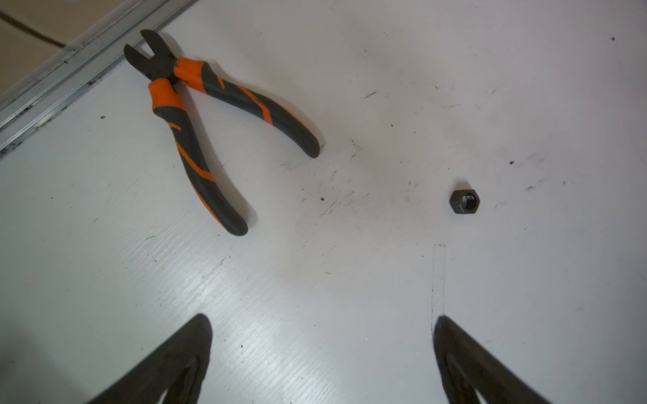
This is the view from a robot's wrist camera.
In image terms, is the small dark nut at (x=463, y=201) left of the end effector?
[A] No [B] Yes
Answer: A
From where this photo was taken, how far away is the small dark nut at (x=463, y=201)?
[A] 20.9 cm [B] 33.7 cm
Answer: A
